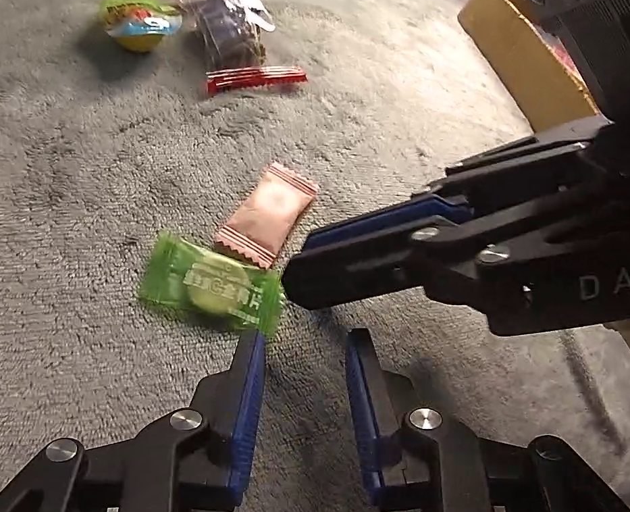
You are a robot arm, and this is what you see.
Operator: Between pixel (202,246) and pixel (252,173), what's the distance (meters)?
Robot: approx 0.042 m
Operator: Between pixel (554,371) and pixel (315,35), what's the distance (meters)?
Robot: Estimated: 0.247 m.
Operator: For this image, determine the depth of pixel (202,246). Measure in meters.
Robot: Somewhere near 0.143 m.
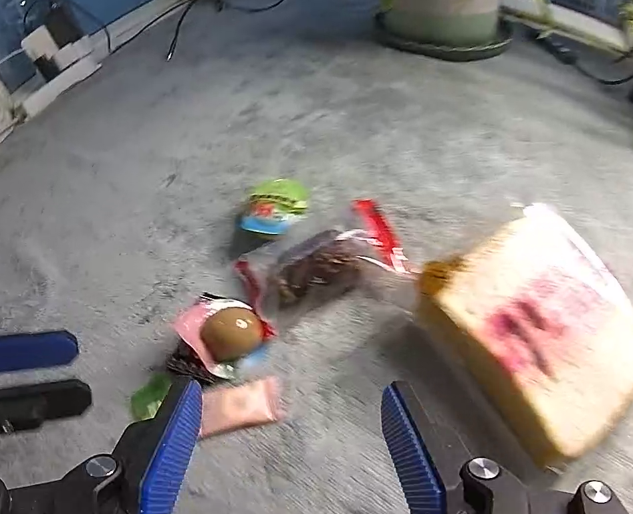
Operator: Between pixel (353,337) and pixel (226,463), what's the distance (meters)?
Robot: approx 0.088 m
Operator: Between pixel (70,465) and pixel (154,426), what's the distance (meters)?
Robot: Estimated: 0.153 m.
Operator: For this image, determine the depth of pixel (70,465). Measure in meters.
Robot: Somewhere near 0.177 m.
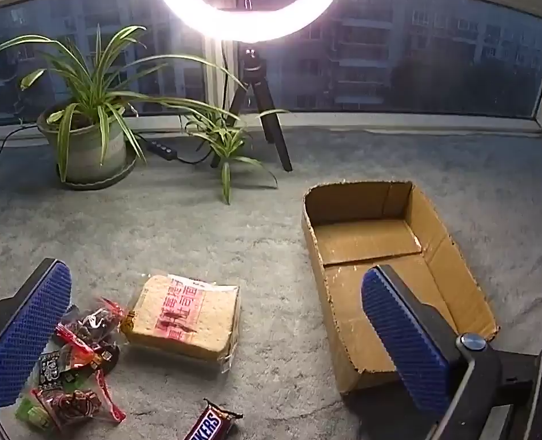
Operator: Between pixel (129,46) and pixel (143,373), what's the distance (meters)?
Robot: approx 0.561 m
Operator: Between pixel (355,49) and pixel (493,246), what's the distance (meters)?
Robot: Estimated: 0.446 m.
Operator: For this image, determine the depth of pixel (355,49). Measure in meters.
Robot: Somewhere near 0.628 m.
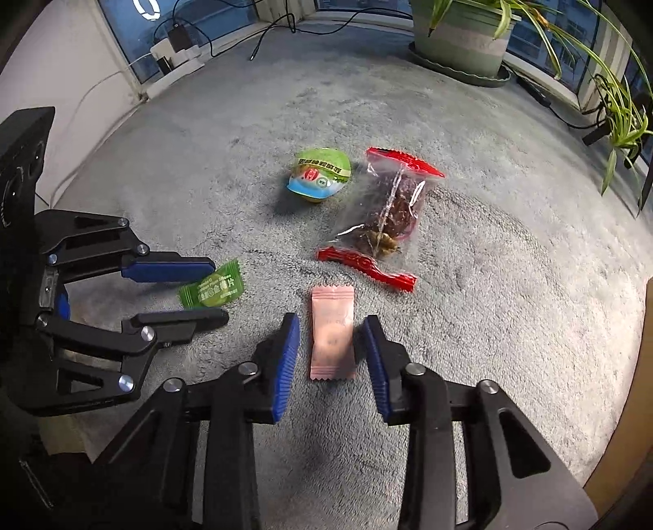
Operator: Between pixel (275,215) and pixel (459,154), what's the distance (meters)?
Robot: approx 0.150 m
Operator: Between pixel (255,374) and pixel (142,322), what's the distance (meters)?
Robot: Estimated: 0.069 m.
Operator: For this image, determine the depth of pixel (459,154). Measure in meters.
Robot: Somewhere near 0.169 m.
